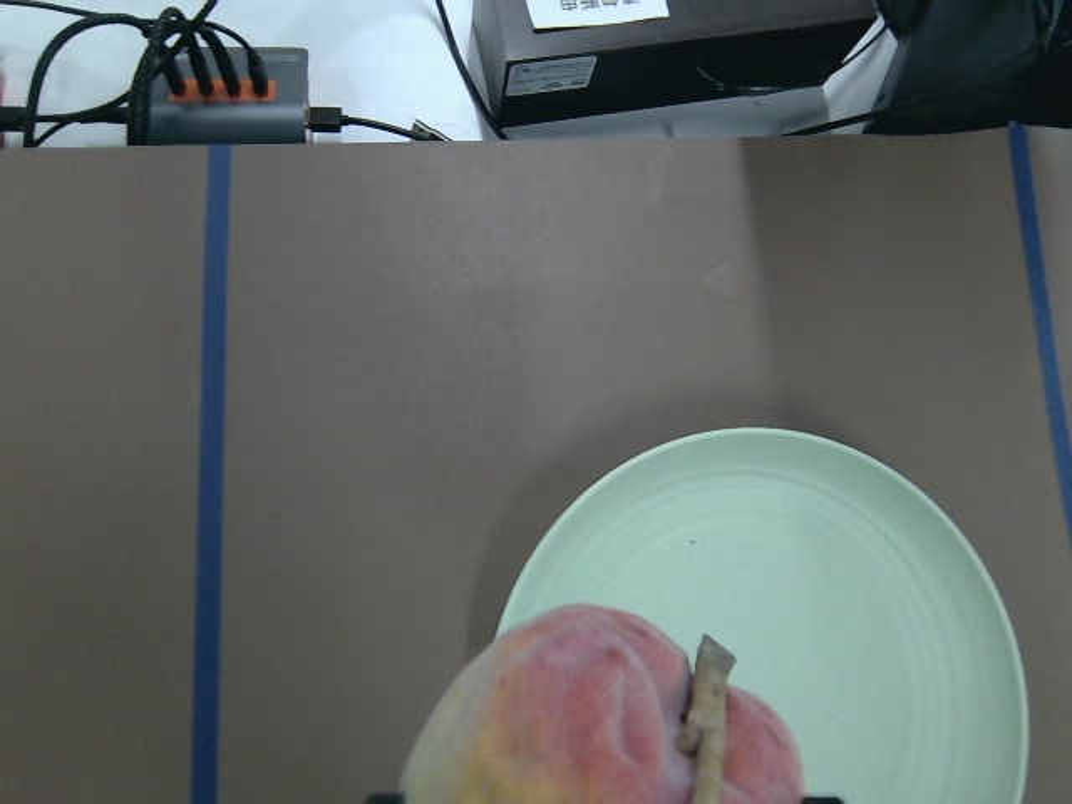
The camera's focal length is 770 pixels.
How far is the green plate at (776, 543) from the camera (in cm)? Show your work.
True size ≈ 21.2 cm
Edge pixels: (585, 492), (1026, 719)
Size in pixels = √((1026 - 585)² + (719 - 492)²) = 496 px
Depth = focal length · true size / size in pixels = 770 · 21.2 / 496 = 32.9 cm
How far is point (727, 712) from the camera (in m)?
0.155
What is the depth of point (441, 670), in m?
0.325
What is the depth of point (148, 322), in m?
0.337
